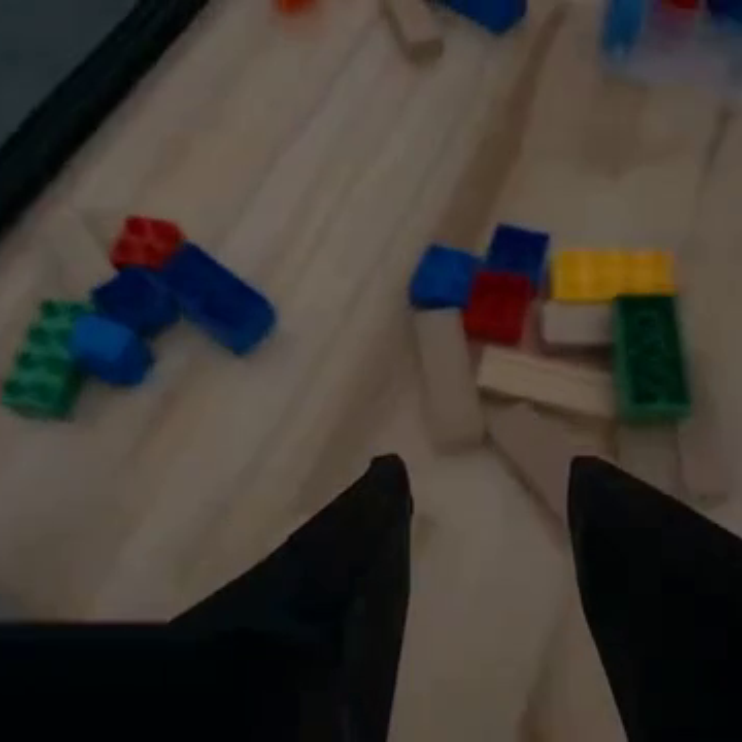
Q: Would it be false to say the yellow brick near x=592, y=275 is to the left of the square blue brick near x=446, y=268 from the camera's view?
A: Yes
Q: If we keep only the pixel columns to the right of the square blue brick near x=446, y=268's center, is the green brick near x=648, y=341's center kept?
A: Yes
